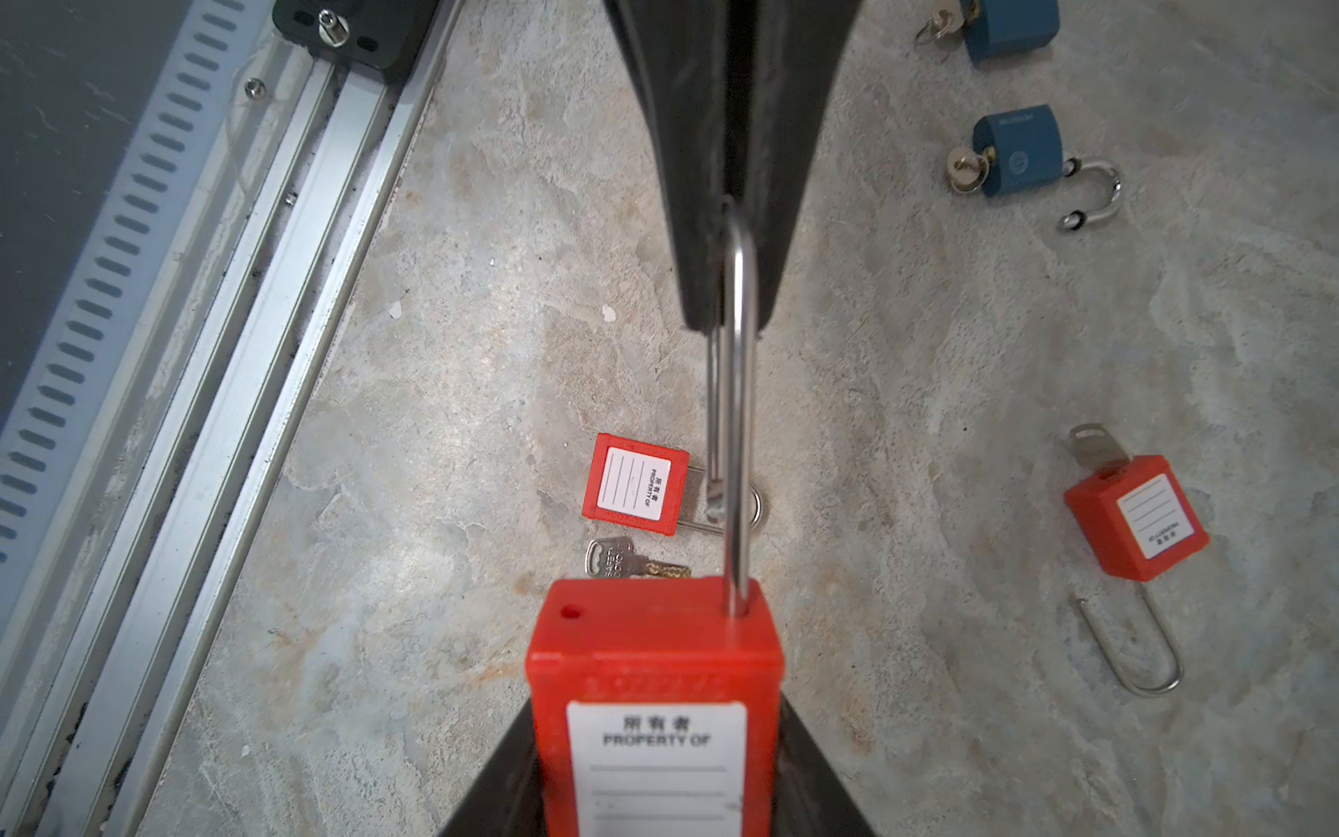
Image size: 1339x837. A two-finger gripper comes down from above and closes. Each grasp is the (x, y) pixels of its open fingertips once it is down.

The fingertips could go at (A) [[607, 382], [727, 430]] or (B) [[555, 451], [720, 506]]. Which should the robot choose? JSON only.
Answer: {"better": "B", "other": "misses"}

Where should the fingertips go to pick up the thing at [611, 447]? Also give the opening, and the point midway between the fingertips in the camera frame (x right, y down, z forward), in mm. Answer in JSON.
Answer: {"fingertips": [[572, 468], [701, 498]], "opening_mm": 67, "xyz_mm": [-5, 16, 238]}

